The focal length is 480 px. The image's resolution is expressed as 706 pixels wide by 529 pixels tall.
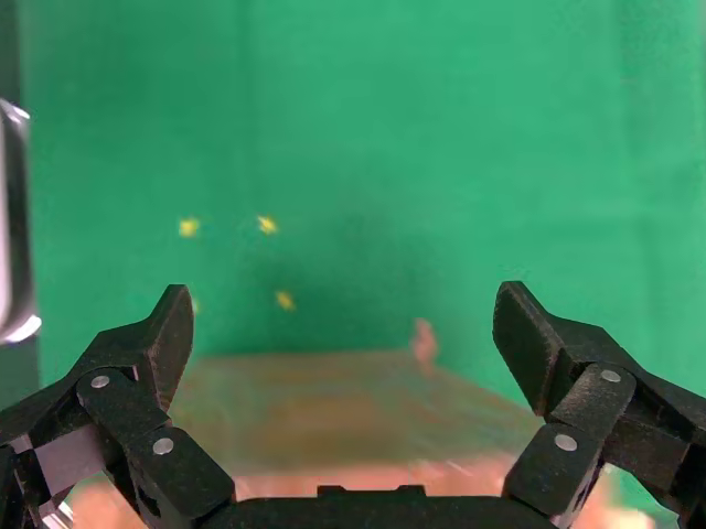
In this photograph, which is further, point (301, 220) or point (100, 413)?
point (301, 220)

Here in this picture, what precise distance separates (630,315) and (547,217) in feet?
0.356

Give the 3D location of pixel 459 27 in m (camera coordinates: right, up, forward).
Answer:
(0.090, 0.202, 0.417)

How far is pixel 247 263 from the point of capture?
1.307ft

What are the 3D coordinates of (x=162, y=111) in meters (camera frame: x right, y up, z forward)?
(-0.161, 0.129, 0.396)

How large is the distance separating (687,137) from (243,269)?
0.394 meters

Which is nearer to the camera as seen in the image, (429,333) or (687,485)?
(687,485)

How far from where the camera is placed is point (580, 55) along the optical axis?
42.5 centimetres

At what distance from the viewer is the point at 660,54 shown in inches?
16.97

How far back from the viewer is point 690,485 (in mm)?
96

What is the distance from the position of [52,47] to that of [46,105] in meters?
0.050

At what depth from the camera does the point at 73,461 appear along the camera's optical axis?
0.090 m

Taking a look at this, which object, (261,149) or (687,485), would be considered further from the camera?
(261,149)

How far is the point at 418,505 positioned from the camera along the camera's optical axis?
2.76 inches

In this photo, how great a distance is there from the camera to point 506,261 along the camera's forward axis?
41.5 centimetres

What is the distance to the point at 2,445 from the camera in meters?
0.079

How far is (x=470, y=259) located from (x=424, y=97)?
0.142 m

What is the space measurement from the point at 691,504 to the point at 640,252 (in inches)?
14.92

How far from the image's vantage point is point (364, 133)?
16.09 inches

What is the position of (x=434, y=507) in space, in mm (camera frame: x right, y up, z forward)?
(12, -35, 70)

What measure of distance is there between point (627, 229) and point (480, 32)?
208 mm
